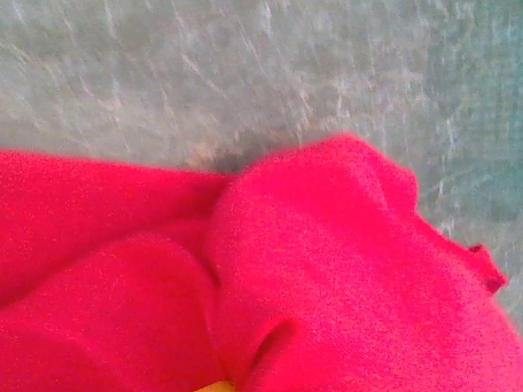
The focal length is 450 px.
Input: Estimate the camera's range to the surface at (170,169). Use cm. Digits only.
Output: 18.4
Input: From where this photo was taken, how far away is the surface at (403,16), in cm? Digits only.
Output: 28.5
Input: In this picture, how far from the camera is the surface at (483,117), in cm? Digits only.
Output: 35.5
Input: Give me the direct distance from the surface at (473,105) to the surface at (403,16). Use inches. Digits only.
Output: 4.1
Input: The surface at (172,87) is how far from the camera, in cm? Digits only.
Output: 18.5
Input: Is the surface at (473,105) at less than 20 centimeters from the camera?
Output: No
